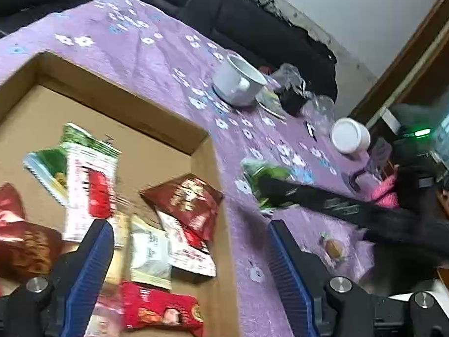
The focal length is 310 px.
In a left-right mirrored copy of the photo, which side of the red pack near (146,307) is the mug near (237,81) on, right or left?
left

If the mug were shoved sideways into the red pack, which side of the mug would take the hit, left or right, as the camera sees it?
left

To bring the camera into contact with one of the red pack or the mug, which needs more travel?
the mug

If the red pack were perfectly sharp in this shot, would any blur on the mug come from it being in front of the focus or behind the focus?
behind the focus

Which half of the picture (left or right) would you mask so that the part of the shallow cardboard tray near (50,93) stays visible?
right

